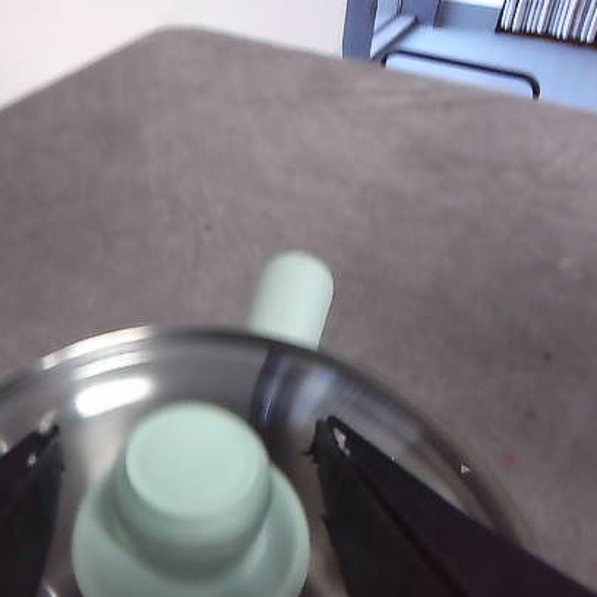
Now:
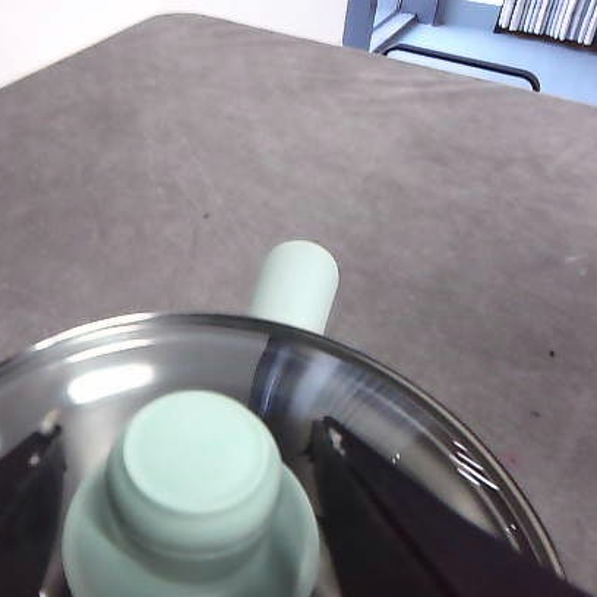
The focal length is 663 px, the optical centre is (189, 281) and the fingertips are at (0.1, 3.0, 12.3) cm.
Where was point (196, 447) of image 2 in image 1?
[192, 458]
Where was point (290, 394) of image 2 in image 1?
[289, 403]
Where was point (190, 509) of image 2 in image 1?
[186, 514]
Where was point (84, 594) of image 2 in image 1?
[92, 594]
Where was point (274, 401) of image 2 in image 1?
[274, 410]
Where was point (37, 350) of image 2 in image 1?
[46, 368]
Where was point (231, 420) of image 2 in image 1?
[225, 432]
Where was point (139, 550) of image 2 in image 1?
[141, 552]
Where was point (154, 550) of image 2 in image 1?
[154, 551]
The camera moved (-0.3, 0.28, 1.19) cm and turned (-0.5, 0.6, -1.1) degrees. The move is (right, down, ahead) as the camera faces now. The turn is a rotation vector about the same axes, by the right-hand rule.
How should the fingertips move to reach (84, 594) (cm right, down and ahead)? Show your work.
Match in image 1: (92, 594)
Lens distortion: small
Without the rotation = (92, 594) rotated by (0.5, -0.6, 1.1) degrees = (79, 585)
Shift in y = 585 - 594 = -9 px, too small to triangulate
Depth by eye ≈ 12.0 cm
Right of the camera = (x - centre x) × depth / focal length = (84 - 189) × 12.0 / 663 = -1.9 cm
Down from the camera = (y - centre y) × depth / focal length = (594 - 281) × 12.0 / 663 = 5.7 cm
From the fingertips = (right, down, depth) - fingertips = (-1.9, 5.7, 12.0) - (0.1, 3.0, 12.3) = (-2.0, 2.7, -0.3) cm
Between the fingers? no
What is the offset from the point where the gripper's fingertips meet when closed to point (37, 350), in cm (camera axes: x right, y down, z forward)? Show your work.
Match in image 1: (46, 368)
Lens distortion: small
Without the rotation = (46, 368) rotated by (0.5, -0.6, 1.1) degrees = (37, 359)
Shift in y = 359 - 350 = 9 px, too small to triangulate
Depth by eye ≈ 19.1 cm
Right of the camera = (x - centre x) × depth / focal length = (37 - 189) × 19.1 / 663 = -4.4 cm
Down from the camera = (y - centre y) × depth / focal length = (350 - 281) × 19.1 / 663 = 2.0 cm
From the fingertips = (right, down, depth) - fingertips = (-4.4, 2.0, 19.1) - (0.1, 3.0, 12.3) = (-4.5, -1.0, 6.8) cm
Between the fingers? no
